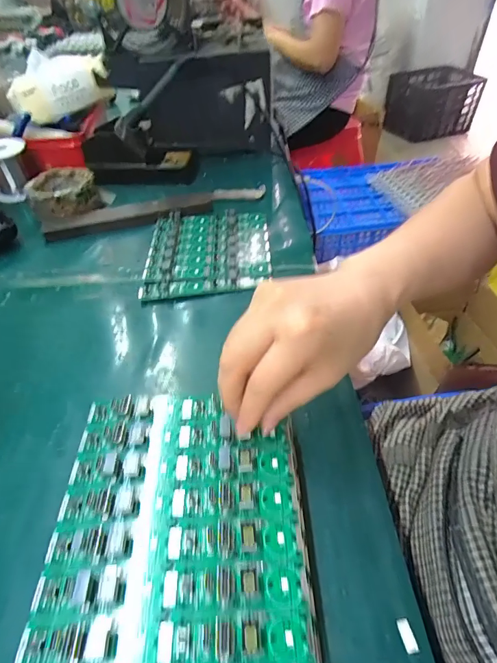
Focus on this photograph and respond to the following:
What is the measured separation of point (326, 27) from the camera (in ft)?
4.148

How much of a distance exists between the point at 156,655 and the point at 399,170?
1.396m

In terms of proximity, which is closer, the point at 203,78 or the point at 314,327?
the point at 314,327

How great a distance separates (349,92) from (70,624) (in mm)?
1608

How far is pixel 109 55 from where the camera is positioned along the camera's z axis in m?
0.537

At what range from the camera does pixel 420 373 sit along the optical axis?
0.886 meters

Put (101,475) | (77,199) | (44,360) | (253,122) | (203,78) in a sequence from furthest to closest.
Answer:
(253,122) > (203,78) > (77,199) > (44,360) > (101,475)

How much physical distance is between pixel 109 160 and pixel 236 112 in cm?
21.8

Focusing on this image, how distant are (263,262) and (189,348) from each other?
0.463ft

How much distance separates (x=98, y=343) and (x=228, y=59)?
0.448m

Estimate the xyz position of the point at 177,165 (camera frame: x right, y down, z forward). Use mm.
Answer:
(-102, -240, 570)

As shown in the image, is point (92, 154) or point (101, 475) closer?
point (101, 475)

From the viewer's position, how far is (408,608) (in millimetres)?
214

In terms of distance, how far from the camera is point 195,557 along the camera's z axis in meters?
0.206

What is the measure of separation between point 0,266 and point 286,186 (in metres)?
0.377

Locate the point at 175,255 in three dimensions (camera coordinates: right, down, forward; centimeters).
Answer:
(-8.4, -8.6, 44.6)

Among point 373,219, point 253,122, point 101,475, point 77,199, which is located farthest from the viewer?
point 373,219

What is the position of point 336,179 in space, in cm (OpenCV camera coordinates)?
(27.6, -48.0, 124.5)

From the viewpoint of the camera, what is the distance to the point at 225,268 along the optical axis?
16.37 inches

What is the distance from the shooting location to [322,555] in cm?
23.3

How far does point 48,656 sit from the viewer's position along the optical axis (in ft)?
0.582

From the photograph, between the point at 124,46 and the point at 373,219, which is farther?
the point at 373,219

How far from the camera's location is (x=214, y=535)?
213mm
